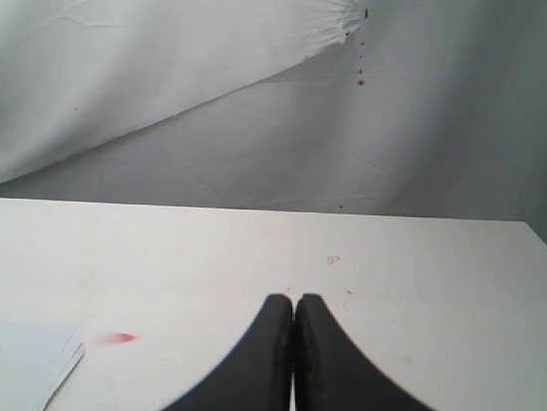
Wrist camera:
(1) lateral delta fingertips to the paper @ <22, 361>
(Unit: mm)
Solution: left by 211
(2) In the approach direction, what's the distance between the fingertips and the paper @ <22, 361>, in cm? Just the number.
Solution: 23.3
